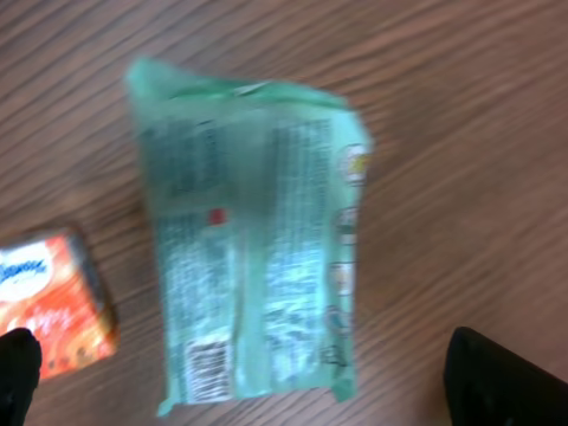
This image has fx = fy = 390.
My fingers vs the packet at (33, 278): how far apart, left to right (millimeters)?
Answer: left 103 mm
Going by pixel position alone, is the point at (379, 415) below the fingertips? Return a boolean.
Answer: true
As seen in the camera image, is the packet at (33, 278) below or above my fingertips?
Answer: above
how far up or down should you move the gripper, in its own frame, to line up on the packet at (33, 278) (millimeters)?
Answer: down 44 mm
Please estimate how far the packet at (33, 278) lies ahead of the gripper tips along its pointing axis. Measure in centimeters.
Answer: roughly 9.1 cm
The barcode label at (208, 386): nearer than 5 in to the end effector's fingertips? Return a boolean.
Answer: true
